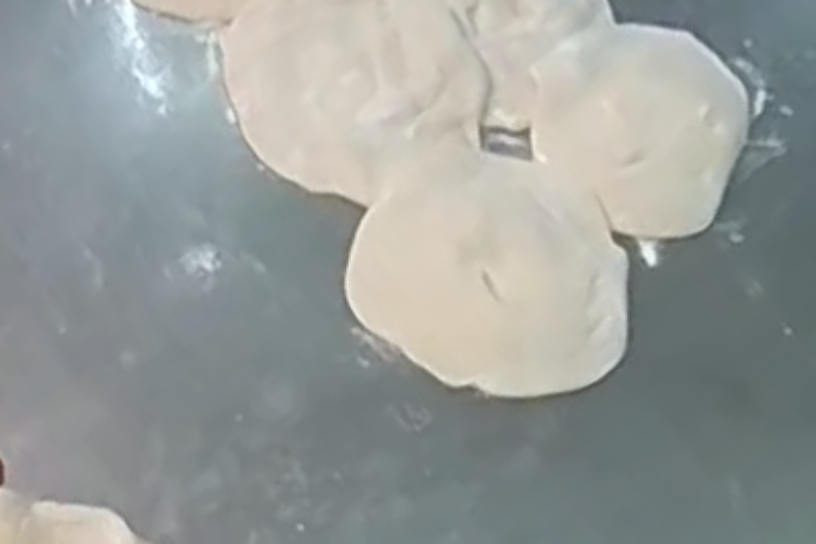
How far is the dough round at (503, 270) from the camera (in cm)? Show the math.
Endpoints: (345, 270), (629, 270)
True span ~ 15.6 cm
Span in pixels = 629 - 345 = 284 px
Focal length ~ 1190 px
Depth = focal length * true span / span in pixels = 1190 * 15.6 / 284 = 65.4 cm
